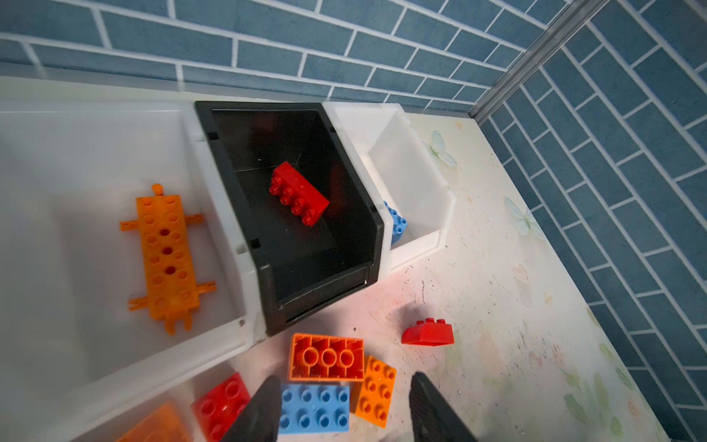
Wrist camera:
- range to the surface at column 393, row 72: 43.3 centimetres
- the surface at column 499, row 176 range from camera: 53.5 centimetres
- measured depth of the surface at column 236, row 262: 16.5 centimetres
